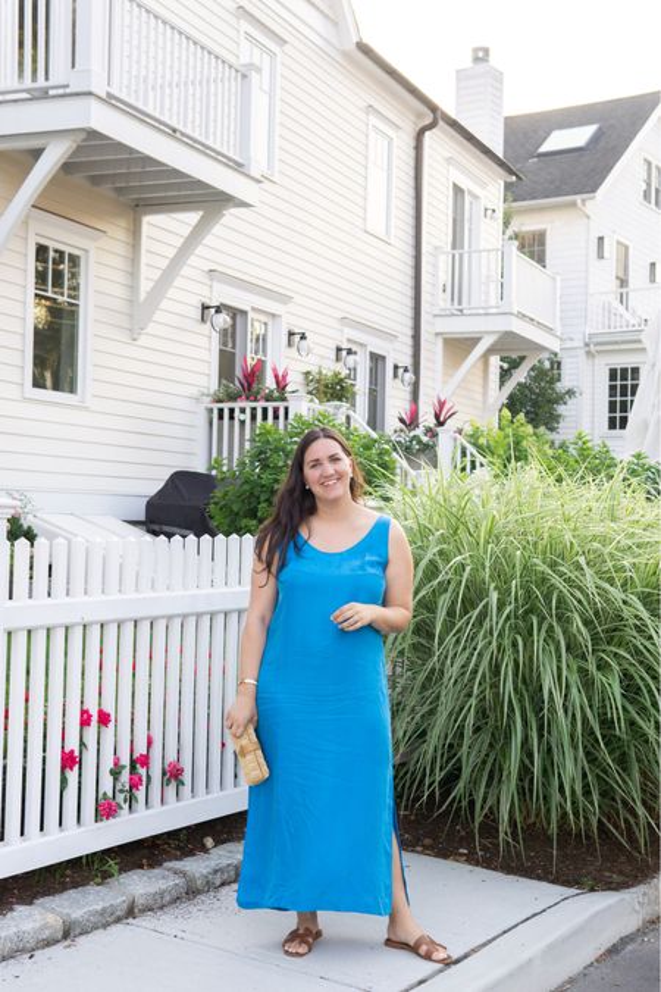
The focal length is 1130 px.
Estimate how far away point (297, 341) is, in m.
13.070
